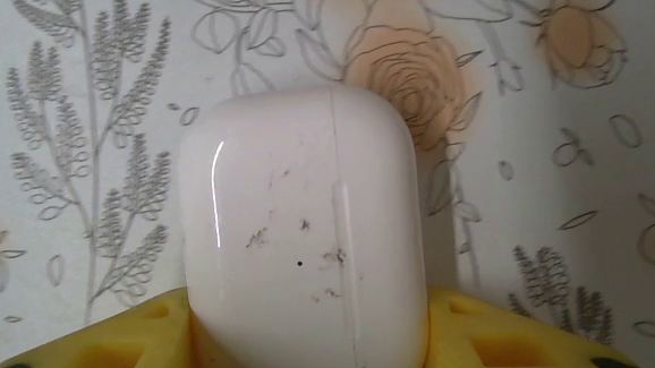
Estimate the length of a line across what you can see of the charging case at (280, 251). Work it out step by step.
True span ≈ 4.1 cm
Edge pixels: (185, 259), (419, 240)
Apparent span = √((419 − 185)² + (259 − 240)²) = 235 px
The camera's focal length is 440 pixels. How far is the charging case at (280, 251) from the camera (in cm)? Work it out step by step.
Depth = focal length × true span / apparent span = 440 × 4.1 / 235 = 7.7 cm
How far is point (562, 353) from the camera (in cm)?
6.4
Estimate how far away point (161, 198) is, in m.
0.095
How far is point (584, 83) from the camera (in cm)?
9.5
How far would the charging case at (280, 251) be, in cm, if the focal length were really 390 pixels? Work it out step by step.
Depth = focal length × true span / apparent span = 390 × 4.1 / 235 = 6.8 cm
